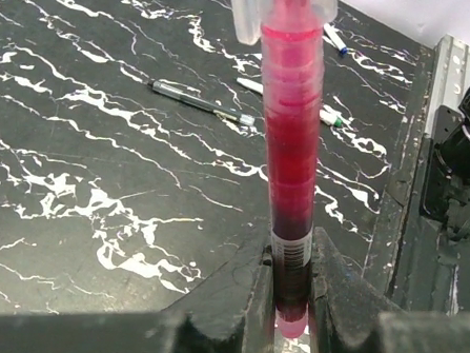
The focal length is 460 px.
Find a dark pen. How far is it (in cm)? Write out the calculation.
Pixel: (160, 87)
Endpoints: (148, 83), (252, 123)
Apparent span = sqrt((252 - 148)**2 + (123 - 83)**2) = 111 px
True span ~ 11.5 cm
Depth = focal length * true span / apparent span = 460 * 11.5 / 111 = 47.7 cm
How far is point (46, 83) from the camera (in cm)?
43.1
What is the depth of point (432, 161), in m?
0.551
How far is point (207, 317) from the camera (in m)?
0.074
